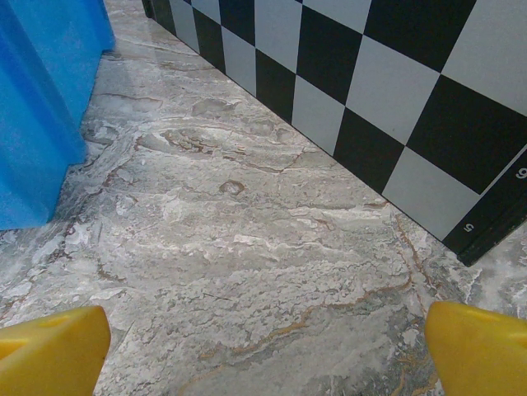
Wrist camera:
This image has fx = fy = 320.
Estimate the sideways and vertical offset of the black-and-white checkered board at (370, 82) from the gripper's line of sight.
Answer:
Right: 5.1 centimeters and up: 5.6 centimeters
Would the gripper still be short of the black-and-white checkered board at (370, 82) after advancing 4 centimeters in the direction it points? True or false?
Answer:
True
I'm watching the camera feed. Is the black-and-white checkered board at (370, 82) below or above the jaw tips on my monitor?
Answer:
Above
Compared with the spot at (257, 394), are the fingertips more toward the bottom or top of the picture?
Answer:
Top
